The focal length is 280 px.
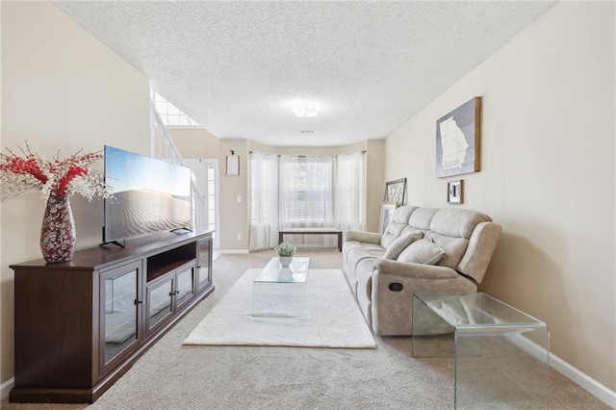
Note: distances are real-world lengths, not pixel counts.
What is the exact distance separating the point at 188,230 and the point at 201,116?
1.76 meters

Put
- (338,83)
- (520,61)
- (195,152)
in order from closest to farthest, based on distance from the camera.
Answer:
(520,61), (338,83), (195,152)

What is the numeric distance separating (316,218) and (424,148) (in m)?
3.09

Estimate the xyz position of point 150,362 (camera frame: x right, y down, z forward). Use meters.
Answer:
(-1.09, 1.09, 1.94)

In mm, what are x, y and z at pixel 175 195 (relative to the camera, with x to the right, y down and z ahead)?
(-1458, -101, 3094)

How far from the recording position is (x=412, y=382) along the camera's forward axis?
1.73 m

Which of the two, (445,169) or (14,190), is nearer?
(14,190)

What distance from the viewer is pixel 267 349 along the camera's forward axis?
2104 millimetres

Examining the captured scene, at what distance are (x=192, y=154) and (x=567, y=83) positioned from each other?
5772 mm

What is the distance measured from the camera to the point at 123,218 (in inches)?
88.1

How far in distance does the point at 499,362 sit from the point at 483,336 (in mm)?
379

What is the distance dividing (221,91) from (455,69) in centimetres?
244

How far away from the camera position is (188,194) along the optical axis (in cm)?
338

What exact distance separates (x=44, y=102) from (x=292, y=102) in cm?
237

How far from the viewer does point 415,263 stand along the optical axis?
2350mm

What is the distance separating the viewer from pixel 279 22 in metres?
1.96

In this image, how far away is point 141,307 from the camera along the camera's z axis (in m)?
2.06

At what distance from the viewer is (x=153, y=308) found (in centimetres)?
226

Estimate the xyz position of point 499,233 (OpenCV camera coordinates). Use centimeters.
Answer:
(147, 22, 216)

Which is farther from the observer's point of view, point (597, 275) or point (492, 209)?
point (492, 209)

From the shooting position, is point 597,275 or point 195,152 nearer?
point 597,275

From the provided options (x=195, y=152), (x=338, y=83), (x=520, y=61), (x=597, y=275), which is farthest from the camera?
(x=195, y=152)

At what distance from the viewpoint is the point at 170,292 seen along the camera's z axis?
2.50m
